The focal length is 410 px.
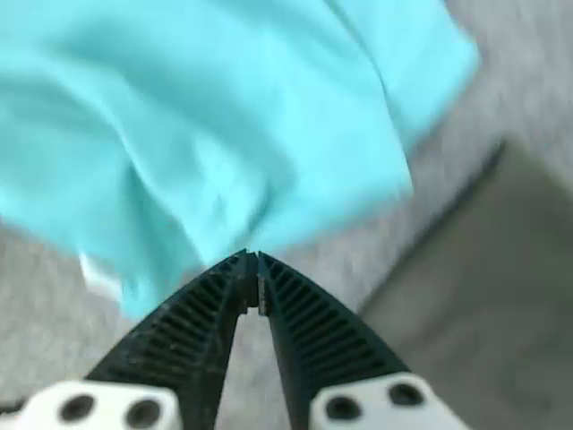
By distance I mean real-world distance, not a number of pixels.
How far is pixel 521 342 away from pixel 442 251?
0.206 ft

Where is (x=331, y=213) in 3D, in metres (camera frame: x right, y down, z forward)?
(0.023, 0.002, 0.186)

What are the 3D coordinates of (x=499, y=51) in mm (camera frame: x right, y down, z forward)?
(91, -66, 171)

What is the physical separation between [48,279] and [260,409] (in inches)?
5.43

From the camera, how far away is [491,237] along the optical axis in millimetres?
186

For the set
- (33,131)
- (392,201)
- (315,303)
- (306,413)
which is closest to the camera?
(306,413)

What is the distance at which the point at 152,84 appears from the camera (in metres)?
0.165

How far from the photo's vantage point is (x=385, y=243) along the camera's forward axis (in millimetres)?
201

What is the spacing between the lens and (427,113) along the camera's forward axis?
0.176 m

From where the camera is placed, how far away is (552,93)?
0.177 metres

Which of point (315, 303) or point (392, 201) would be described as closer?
point (315, 303)

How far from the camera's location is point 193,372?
8.5 cm

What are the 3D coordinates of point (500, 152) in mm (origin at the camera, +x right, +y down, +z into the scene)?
(99, -25, 183)

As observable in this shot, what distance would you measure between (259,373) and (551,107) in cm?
19.7

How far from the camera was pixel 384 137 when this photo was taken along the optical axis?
6.81 inches

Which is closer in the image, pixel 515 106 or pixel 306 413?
pixel 306 413

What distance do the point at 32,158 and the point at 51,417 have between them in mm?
117

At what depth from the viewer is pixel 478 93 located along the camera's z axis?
0.580 feet

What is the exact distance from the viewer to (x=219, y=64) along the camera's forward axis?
0.167 meters

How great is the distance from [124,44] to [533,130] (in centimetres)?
17.8

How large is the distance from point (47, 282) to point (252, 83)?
0.467 ft

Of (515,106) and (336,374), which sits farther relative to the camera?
(515,106)

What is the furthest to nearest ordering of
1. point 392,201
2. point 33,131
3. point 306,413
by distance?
point 392,201 → point 33,131 → point 306,413
